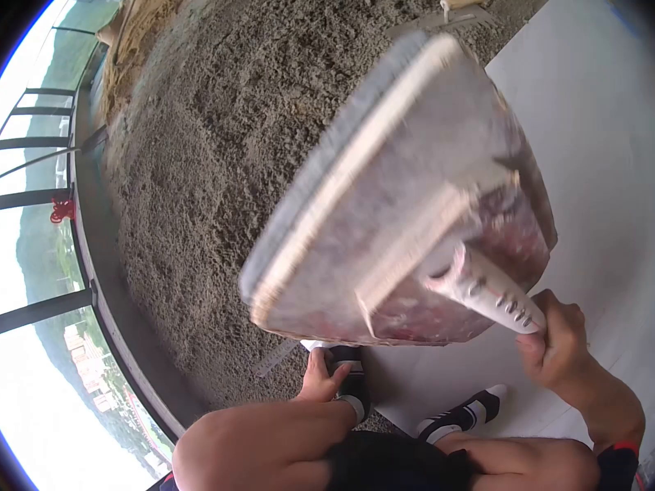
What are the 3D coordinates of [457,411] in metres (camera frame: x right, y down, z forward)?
(0.273, 0.356, 0.397)

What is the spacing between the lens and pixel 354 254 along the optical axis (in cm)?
10.6

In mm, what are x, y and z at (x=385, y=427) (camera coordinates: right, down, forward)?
(140, 461, 501)

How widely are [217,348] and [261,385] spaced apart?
6.96 inches

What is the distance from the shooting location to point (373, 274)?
0.375 ft

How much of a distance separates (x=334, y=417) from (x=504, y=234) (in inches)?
13.79

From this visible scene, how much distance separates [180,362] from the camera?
76.4 cm

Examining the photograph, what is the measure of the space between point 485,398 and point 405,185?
0.55 metres

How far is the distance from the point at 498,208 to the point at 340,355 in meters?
0.47

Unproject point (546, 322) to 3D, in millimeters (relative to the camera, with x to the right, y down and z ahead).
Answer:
(176, 62, 138)

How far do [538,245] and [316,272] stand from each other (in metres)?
0.14

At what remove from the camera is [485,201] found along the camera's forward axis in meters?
0.08

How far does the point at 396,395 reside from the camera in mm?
482

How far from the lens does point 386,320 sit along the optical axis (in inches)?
4.56

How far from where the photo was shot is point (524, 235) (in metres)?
0.10

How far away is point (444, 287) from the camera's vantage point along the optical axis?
93 mm

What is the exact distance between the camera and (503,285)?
0.10 meters
